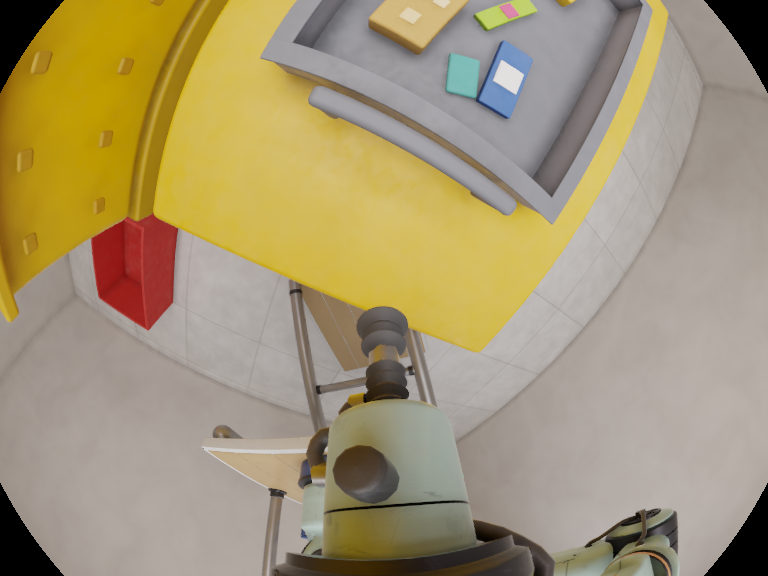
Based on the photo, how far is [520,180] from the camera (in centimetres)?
29.9

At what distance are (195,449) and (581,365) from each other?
2819 millimetres

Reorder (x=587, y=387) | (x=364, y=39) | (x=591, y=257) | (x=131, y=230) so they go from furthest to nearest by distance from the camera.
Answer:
(x=587, y=387), (x=591, y=257), (x=131, y=230), (x=364, y=39)

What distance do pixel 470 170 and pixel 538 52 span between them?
1.022ft

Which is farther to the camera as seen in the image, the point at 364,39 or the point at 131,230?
the point at 131,230

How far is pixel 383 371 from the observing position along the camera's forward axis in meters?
0.090

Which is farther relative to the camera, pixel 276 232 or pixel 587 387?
pixel 587 387

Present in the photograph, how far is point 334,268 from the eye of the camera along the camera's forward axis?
460 mm

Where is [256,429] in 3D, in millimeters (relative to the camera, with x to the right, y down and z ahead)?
(-946, 1050, 1567)

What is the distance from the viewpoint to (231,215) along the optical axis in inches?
15.44

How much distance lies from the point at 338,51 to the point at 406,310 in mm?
478

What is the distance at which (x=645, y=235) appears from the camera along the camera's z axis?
1.218 meters

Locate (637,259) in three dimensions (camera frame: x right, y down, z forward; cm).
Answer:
(192.3, -21.6, 128.9)

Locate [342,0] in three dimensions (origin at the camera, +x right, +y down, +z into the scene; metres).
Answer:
(-0.060, -0.418, 0.205)

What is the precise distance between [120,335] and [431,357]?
8.278 ft

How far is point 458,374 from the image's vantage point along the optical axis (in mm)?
1731

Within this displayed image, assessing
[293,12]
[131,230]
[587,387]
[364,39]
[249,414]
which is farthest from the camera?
[249,414]

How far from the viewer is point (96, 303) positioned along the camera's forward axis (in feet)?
4.084

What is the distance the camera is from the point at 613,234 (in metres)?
1.214

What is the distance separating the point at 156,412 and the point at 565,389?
9.893ft

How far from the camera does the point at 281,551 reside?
906 millimetres

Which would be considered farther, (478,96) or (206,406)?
(206,406)

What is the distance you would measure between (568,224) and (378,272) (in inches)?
16.05
